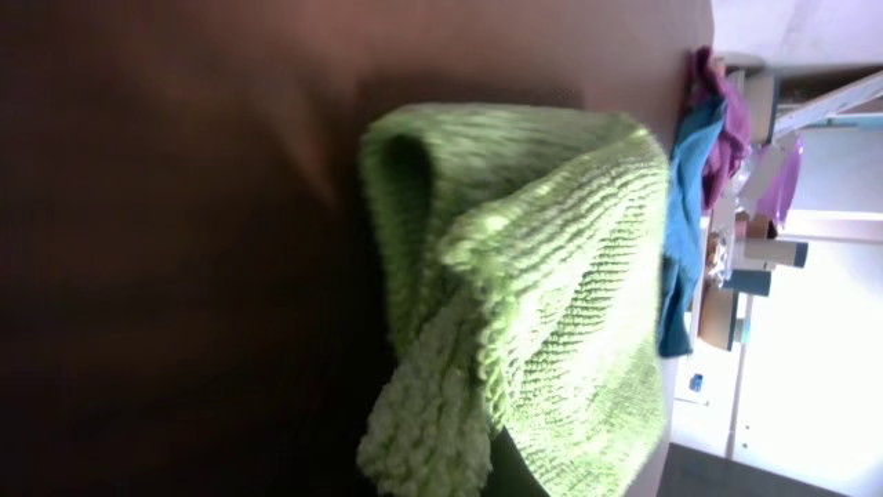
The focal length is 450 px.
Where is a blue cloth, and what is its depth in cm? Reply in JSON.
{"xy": [700, 129], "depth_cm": 45.8}
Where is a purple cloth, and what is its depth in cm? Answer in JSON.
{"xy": [731, 149], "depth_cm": 54.8}
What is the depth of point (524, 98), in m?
0.143
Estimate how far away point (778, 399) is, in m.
2.344
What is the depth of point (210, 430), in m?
0.064
